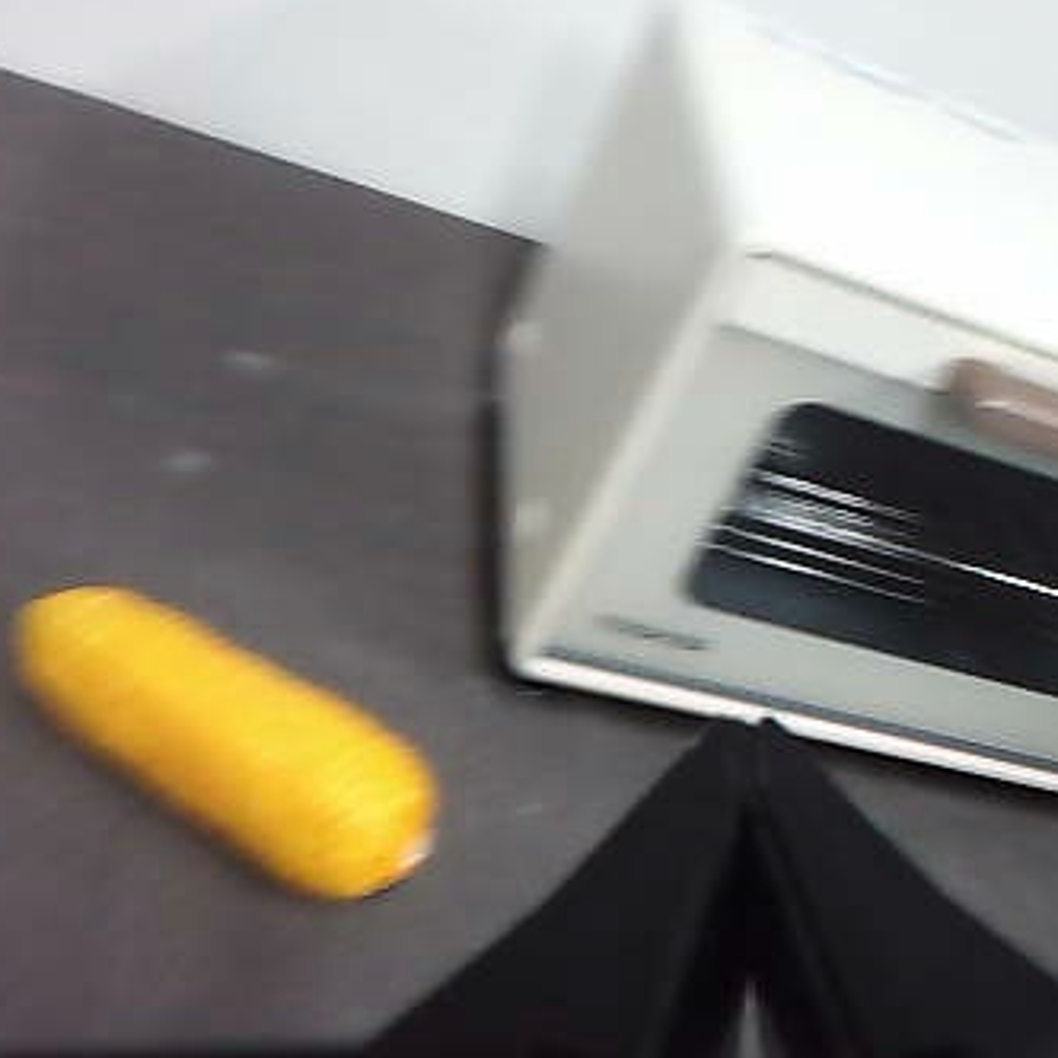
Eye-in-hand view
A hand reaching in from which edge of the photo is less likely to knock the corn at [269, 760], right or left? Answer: right
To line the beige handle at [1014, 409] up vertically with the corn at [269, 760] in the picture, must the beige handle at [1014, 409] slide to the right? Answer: no
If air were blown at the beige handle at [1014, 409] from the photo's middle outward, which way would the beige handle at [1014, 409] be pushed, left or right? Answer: right
